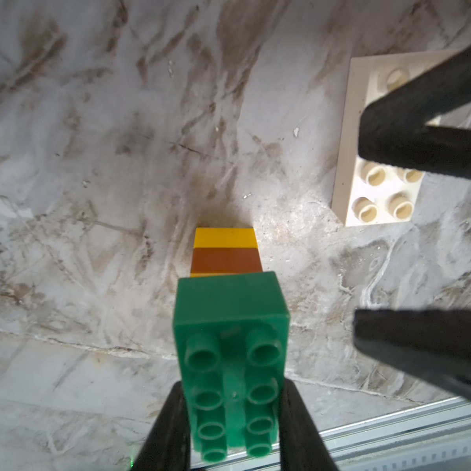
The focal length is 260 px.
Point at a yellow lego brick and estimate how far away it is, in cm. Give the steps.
Position in the image: (211, 238)
Opposite edges: (195, 237), (255, 238)
Span in the image = √((255 - 195)² + (238 - 237)²) = 60 px
Actual span ≈ 3.1 cm
Distance = focal length × actual span / span in the image = 260 × 3.1 / 60 = 13.4 cm
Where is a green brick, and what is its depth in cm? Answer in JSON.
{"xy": [229, 311], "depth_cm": 7.1}
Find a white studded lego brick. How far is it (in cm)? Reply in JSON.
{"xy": [378, 74], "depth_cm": 9.6}
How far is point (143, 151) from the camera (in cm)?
12.4
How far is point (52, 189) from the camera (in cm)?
13.0
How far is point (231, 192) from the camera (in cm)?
13.6
